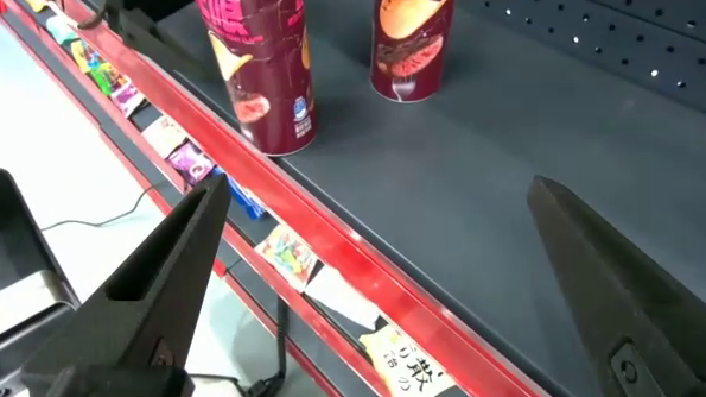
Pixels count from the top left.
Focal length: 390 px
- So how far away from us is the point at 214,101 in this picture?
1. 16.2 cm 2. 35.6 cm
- 2. 35.6 cm
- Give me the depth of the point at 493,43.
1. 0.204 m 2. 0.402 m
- 2. 0.402 m
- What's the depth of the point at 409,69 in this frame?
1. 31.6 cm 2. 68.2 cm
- 1. 31.6 cm
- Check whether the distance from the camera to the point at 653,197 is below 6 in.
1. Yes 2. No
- 2. No
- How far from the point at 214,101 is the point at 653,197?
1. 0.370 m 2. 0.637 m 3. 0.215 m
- 1. 0.370 m
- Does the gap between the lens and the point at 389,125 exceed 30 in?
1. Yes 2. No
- 2. No
